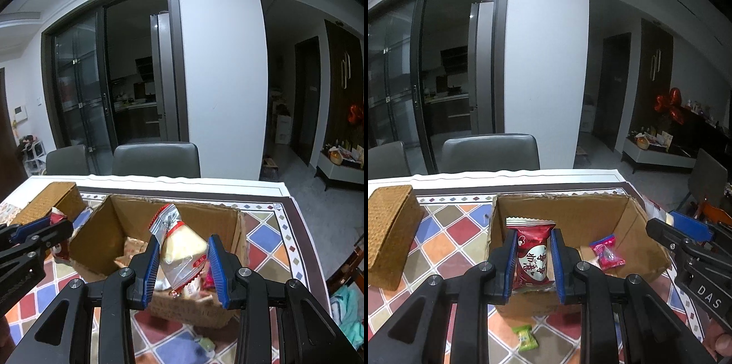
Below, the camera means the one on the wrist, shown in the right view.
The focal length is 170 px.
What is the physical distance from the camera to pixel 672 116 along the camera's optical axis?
73.02 inches

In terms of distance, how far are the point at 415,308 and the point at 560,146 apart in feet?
4.646

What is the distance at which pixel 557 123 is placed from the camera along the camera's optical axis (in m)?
1.285

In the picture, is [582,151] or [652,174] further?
[652,174]

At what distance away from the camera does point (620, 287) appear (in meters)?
0.067

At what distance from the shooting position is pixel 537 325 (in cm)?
20.9

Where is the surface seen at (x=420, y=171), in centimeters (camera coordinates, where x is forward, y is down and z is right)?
(136.9, -12.3, -128.7)

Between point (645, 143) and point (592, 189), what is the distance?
1858 mm

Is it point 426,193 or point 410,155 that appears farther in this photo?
point 410,155

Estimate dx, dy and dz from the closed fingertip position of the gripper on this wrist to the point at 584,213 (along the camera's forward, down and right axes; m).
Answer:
(0.155, 0.010, 0.071)

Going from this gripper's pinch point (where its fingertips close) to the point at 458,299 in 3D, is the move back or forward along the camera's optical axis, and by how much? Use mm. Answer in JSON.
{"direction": "back", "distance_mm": 79}

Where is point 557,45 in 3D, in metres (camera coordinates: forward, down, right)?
(0.936, -0.959, 0.077)

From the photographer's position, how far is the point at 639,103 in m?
2.006

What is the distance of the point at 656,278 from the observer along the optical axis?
0.176 metres

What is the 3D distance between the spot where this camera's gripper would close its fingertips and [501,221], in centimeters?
15.5

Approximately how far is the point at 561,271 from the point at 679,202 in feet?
7.927

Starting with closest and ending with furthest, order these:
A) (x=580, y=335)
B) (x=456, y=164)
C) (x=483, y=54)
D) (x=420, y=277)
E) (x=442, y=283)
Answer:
(x=442, y=283) → (x=580, y=335) → (x=420, y=277) → (x=456, y=164) → (x=483, y=54)

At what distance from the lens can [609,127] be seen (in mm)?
2838

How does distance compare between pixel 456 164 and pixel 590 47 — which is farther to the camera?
pixel 590 47

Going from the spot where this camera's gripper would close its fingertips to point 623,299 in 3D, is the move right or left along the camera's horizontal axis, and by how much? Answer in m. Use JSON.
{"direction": "right", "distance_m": 0.048}

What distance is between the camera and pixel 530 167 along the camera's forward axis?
2.045 ft

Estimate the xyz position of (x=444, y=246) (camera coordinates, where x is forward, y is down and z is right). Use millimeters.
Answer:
(308, 142, -231)

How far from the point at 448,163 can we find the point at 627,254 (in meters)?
0.622

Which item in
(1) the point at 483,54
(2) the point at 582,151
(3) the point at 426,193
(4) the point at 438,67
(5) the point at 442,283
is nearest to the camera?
(5) the point at 442,283

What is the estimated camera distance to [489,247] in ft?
0.557

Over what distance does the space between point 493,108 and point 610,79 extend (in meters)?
2.435

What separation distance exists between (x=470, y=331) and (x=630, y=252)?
0.297 meters
